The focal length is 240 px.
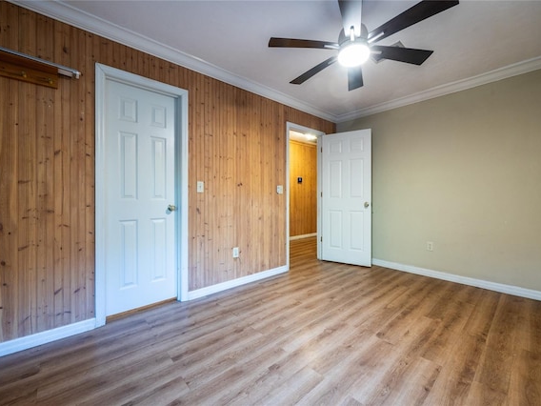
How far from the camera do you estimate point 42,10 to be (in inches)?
70.5

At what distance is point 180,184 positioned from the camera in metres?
2.52

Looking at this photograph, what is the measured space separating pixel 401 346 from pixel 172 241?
2253mm

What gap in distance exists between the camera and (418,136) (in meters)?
3.38

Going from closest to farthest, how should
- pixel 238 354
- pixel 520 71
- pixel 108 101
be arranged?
pixel 238 354
pixel 108 101
pixel 520 71

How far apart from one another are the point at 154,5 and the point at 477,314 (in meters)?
3.84

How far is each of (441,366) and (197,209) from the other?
2.43 meters

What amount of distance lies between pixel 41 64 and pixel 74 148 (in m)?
0.60

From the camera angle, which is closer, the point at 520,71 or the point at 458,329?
the point at 458,329

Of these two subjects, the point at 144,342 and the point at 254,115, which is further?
the point at 254,115

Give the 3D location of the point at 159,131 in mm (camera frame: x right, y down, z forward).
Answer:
(-1120, -720, 2442)

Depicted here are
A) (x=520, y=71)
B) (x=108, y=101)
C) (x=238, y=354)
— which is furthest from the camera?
(x=520, y=71)

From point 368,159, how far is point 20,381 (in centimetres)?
410

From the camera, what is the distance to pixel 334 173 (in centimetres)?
398

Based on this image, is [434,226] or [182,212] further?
[434,226]

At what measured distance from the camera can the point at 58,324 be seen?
1895 millimetres

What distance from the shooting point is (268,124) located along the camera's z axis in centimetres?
331

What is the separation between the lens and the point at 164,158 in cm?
247

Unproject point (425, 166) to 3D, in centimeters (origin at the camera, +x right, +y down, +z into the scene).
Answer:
(221, -52, 332)

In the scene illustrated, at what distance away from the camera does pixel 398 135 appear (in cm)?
358

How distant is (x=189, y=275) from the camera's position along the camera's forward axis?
2.58m

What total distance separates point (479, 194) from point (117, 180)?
4.03 meters

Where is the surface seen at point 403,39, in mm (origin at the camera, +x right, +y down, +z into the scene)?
(1217, -1493, 2136)
